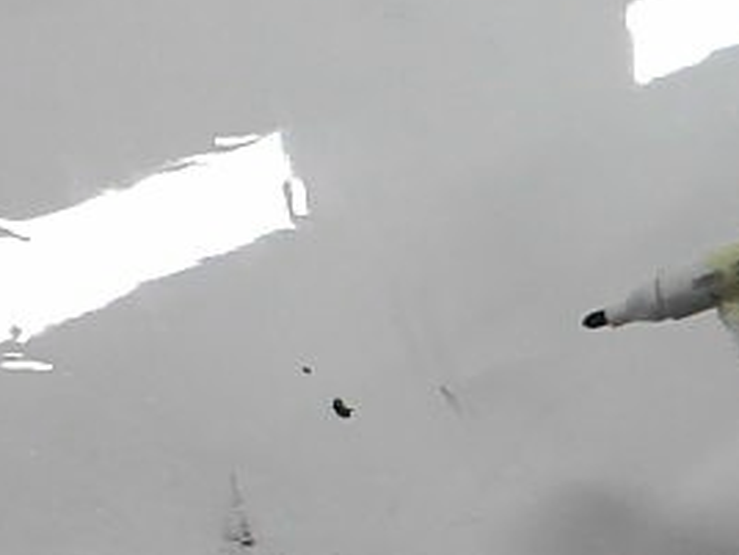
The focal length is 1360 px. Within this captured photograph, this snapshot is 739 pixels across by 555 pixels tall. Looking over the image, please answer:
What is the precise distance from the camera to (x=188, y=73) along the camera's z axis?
0.462 meters

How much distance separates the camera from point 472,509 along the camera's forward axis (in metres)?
0.416

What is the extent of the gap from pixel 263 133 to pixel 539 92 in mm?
113

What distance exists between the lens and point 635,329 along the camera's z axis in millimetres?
471

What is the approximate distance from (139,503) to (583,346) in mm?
160

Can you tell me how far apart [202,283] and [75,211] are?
4.3cm

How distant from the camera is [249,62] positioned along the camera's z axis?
1.552 ft

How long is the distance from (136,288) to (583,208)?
0.544 feet

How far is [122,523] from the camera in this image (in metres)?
0.382

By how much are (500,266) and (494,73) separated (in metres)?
0.084

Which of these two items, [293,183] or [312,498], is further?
[293,183]

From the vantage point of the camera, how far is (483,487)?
0.422 metres

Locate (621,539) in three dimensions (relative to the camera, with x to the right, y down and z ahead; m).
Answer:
(0.080, 0.084, 0.428)

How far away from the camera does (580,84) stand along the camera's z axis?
0.520m

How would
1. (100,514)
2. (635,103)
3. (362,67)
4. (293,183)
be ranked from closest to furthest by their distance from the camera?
1. (100,514)
2. (293,183)
3. (362,67)
4. (635,103)

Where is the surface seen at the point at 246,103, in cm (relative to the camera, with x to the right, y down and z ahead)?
(-4.1, -5.8, 46.5)

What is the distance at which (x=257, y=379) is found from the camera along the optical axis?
16.35 inches

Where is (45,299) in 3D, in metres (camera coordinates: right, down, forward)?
(-0.093, 0.007, 0.408)

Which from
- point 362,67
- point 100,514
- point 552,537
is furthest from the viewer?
point 362,67

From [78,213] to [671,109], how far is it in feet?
0.776

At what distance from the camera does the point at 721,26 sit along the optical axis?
0.562m

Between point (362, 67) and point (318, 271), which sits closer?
point (318, 271)

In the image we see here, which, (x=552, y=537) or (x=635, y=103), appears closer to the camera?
(x=552, y=537)
